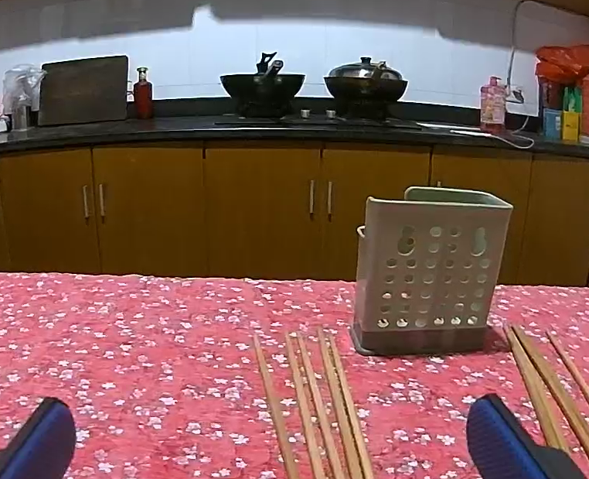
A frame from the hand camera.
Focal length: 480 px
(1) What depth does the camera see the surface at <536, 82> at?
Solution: 204.6 cm.
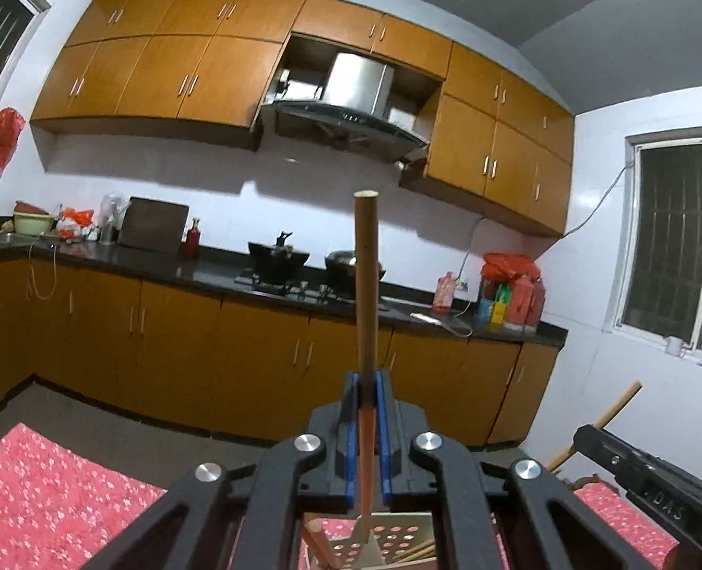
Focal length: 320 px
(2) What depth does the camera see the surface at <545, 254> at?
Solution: 201.3 cm.
